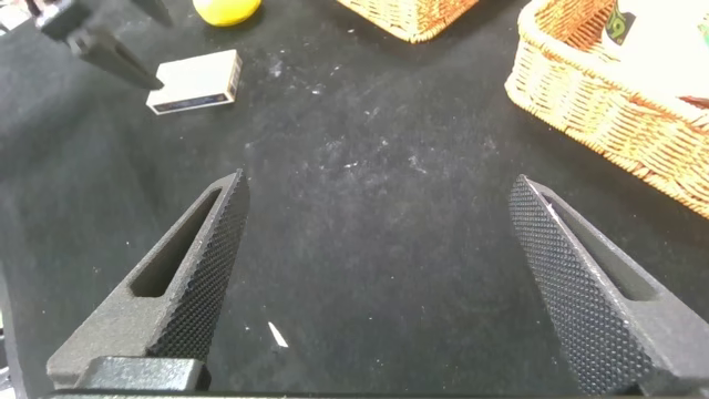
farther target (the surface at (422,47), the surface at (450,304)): The surface at (422,47)
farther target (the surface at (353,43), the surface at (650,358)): The surface at (353,43)
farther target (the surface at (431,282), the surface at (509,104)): The surface at (509,104)
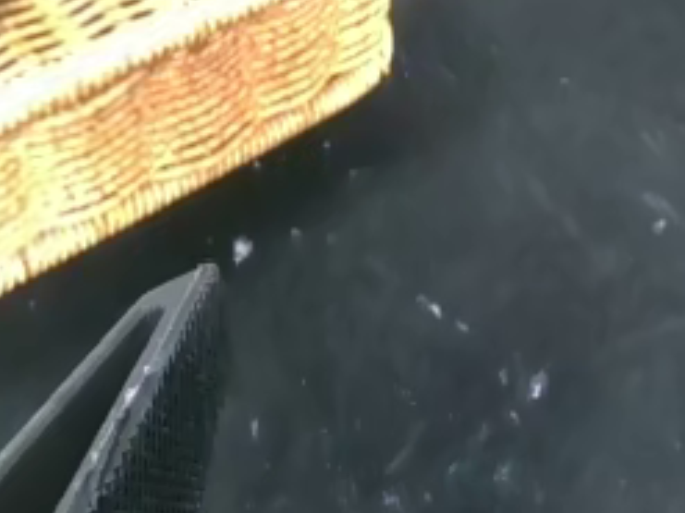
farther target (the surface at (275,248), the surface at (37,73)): The surface at (275,248)
